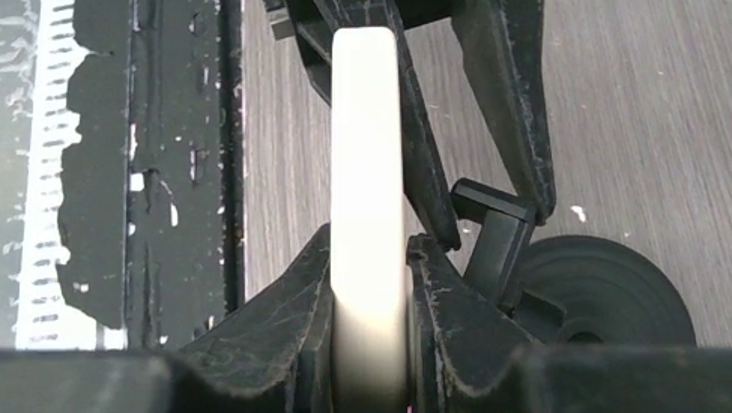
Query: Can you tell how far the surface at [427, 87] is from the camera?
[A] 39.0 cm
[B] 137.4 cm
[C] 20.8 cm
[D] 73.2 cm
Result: [A]
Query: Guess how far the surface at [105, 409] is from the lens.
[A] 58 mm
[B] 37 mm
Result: [B]
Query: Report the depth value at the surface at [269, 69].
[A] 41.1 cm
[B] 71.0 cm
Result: [A]
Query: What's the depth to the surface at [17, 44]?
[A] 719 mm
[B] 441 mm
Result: [B]
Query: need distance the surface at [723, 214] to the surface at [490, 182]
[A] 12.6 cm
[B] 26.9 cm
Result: [A]
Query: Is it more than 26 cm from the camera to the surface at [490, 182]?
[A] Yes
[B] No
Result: [A]
